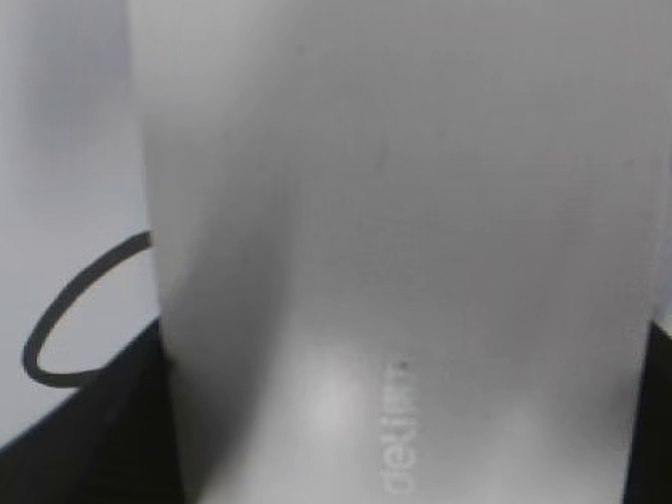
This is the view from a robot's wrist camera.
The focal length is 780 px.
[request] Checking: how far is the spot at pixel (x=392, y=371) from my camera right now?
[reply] around 0.101 meters
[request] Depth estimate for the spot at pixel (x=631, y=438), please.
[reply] around 0.100 meters
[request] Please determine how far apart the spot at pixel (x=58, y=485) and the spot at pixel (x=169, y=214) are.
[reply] around 0.033 meters
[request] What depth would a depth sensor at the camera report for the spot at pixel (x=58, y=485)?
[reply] around 0.079 meters
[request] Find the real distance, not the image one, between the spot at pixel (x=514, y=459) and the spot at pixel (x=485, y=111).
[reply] around 0.048 meters
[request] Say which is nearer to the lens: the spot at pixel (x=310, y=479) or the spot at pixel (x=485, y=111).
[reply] the spot at pixel (x=485, y=111)
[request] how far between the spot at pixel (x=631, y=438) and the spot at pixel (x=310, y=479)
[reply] around 0.043 meters
